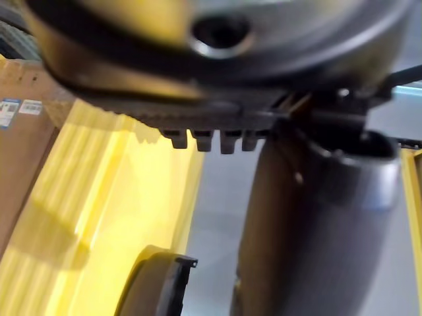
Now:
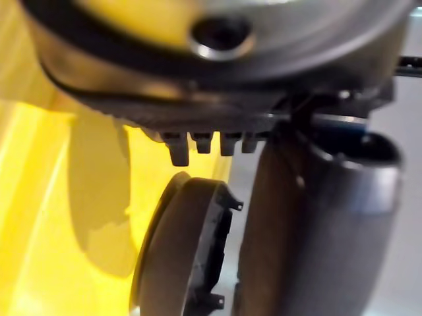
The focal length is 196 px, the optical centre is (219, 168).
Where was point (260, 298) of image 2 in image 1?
on the gripper
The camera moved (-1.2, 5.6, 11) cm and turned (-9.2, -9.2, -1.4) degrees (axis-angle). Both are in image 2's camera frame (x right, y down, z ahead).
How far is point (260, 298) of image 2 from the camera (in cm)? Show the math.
Same point in image 1: it moves with the camera, so can't triangulate
Estimated depth ≈ 6.4 cm
